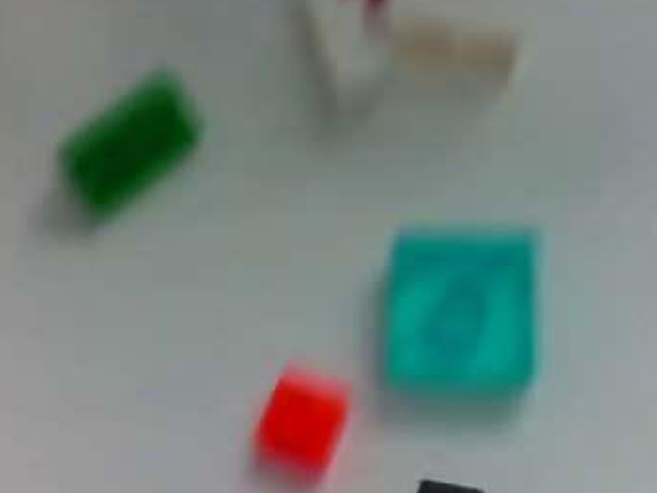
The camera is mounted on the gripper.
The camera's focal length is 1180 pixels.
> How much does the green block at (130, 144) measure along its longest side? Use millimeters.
approximately 37 millimeters
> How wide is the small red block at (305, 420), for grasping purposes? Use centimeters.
approximately 1.7 centimeters
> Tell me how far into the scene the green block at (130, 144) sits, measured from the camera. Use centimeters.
approximately 28.8 centimeters
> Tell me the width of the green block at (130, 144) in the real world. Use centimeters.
approximately 2.1 centimeters
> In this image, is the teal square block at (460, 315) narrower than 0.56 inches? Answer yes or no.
no
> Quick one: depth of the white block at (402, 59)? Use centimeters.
approximately 29.5 centimeters
